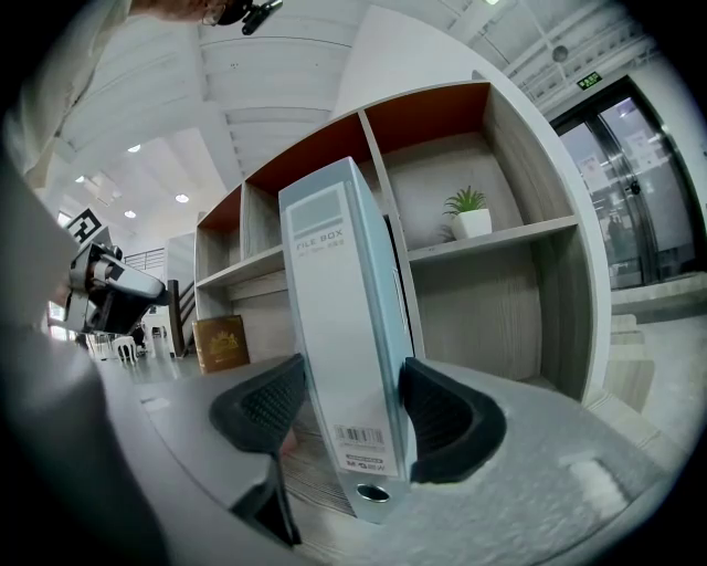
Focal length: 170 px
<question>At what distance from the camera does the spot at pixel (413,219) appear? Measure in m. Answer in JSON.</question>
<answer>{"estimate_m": 0.314}</answer>
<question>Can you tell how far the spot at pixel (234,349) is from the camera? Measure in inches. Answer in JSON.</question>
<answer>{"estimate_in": 18.0}</answer>
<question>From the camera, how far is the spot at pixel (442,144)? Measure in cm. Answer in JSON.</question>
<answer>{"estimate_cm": 28.6}</answer>
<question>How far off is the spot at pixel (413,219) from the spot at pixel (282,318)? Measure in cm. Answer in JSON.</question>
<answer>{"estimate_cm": 41.2}</answer>
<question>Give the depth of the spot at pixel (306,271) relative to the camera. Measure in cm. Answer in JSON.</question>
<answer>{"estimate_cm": 9.5}</answer>
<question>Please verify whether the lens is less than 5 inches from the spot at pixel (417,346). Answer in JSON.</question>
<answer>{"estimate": false}</answer>
